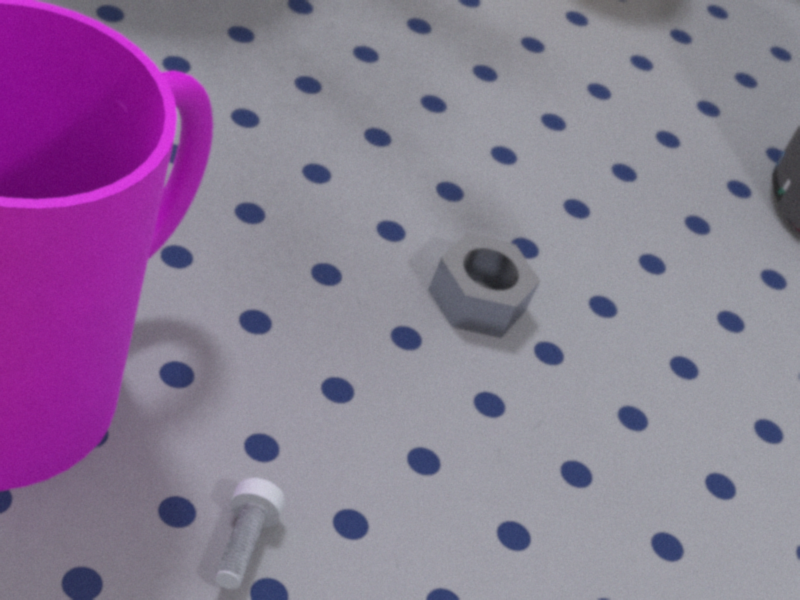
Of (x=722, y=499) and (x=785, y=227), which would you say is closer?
(x=722, y=499)

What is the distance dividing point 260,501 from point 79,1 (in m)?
0.256

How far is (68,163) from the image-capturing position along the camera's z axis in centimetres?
43.4

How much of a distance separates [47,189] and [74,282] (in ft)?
0.264

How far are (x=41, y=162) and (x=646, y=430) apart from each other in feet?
0.735

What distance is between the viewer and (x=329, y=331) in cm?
50.4

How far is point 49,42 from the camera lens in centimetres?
40.6

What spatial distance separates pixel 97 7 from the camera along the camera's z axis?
0.592 m

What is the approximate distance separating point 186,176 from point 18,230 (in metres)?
0.109

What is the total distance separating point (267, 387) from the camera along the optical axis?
1.574 ft

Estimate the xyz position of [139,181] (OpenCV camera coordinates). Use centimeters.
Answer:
(-6.4, -2.9, 36.3)

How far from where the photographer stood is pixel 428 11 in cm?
65.5

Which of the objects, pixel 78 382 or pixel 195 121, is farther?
pixel 195 121

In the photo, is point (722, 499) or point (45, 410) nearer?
point (45, 410)

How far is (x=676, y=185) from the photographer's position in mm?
616

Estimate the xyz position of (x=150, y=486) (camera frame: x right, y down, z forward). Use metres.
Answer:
(-0.075, 0.056, 0.441)

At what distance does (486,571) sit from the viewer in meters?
0.453

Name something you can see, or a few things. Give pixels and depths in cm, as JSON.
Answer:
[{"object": "bolt", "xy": [252, 516], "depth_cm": 43.0}]
